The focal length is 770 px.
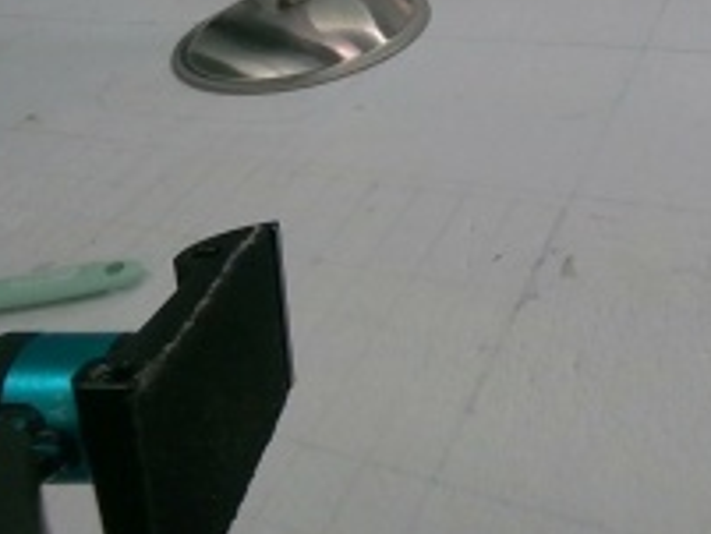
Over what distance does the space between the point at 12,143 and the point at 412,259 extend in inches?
9.53

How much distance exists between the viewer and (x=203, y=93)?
0.41 meters

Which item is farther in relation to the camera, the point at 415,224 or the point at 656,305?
the point at 415,224

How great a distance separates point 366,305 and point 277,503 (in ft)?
0.24

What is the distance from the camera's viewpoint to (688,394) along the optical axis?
0.653ft

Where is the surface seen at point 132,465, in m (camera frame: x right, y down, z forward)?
(-0.019, 0.017, 0.071)

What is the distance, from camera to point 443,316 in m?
0.24

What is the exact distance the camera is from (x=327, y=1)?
0.43 metres

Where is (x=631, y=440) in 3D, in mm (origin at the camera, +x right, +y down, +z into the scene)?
(72, 45, 193)

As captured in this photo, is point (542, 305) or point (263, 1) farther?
point (263, 1)

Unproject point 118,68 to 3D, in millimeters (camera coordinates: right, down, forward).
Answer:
(-132, -113, 457)

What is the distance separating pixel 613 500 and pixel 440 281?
0.10 meters

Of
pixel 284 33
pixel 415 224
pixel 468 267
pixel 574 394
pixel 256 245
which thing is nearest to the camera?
pixel 256 245

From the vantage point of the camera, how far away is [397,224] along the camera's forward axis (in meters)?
0.29

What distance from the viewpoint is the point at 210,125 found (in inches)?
14.96

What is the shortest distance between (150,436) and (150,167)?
301mm

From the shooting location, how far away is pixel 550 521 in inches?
7.19

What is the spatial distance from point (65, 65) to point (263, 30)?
130 mm

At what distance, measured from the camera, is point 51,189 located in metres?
0.36

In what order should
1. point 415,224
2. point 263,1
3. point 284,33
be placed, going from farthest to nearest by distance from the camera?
point 263,1, point 284,33, point 415,224

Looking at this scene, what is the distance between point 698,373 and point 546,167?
0.12 m

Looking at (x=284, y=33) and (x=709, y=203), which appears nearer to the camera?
(x=709, y=203)

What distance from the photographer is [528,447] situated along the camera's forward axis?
0.20 meters
